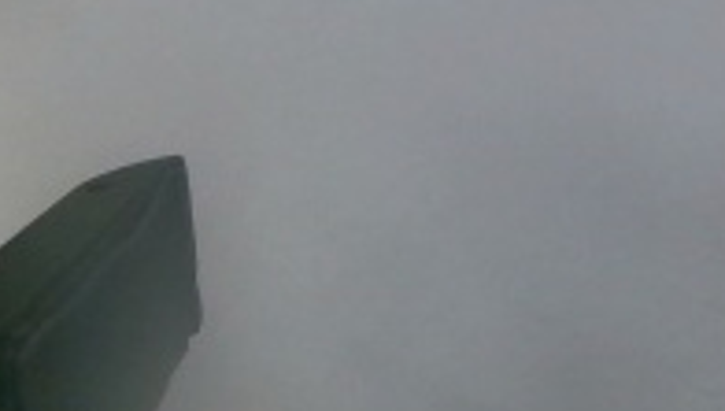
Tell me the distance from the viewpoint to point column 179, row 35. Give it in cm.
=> Depth: 22.3 cm.
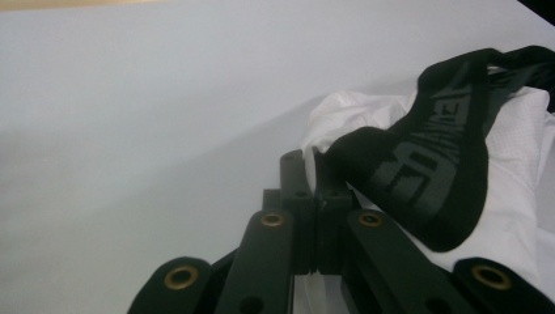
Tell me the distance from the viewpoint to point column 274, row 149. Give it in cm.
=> Depth: 18.2 cm.
